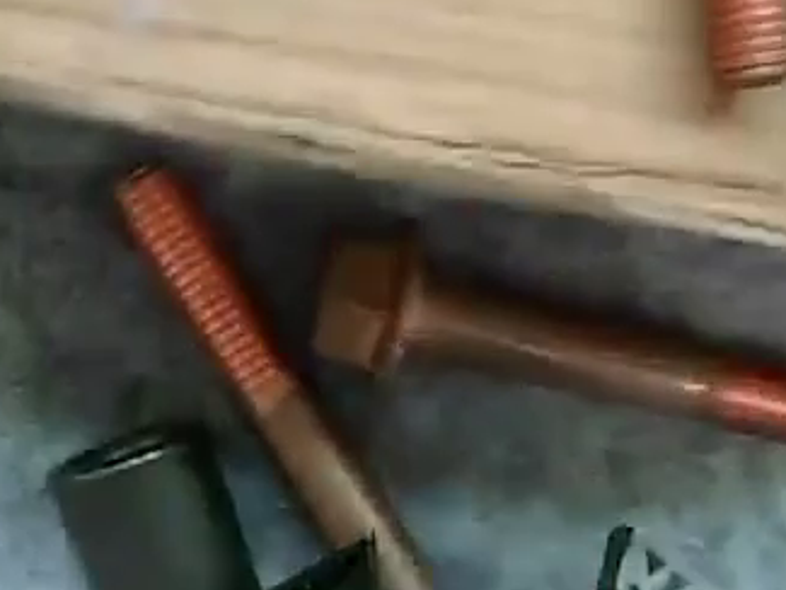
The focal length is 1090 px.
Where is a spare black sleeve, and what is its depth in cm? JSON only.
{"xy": [153, 533], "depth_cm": 11.2}
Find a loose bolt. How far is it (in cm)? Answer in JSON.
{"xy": [296, 412], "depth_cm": 11.8}
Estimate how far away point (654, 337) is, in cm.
12.1
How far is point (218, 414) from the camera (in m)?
0.13
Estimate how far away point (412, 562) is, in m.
0.12
